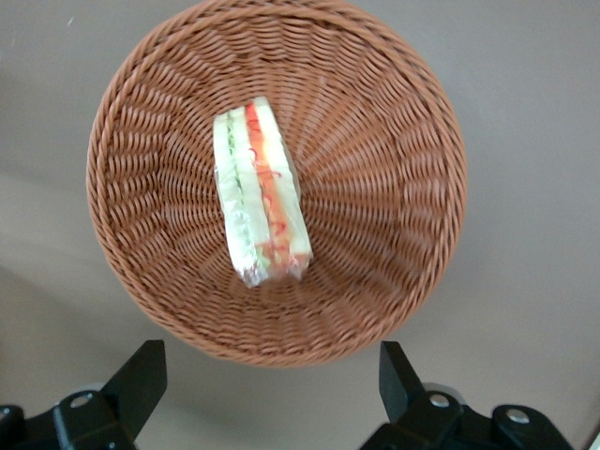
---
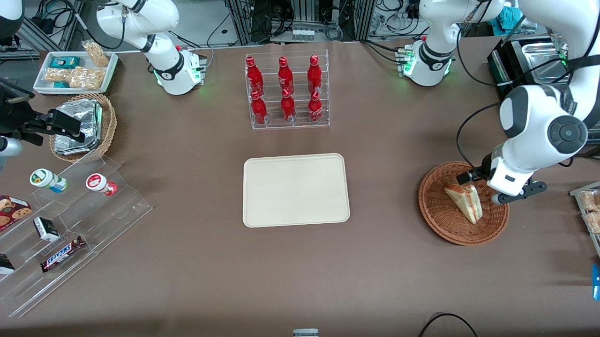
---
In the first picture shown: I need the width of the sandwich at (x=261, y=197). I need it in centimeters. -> 5.2 cm
